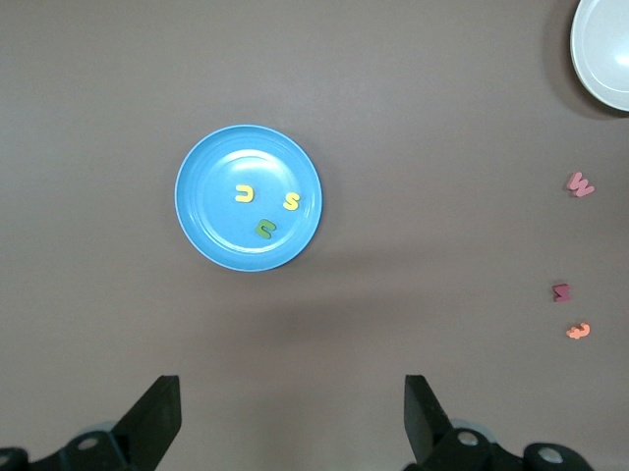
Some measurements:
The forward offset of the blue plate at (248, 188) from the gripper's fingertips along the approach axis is 36.9 cm.
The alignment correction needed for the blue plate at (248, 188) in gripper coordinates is 8.6 cm to the left and 10.0 cm up.
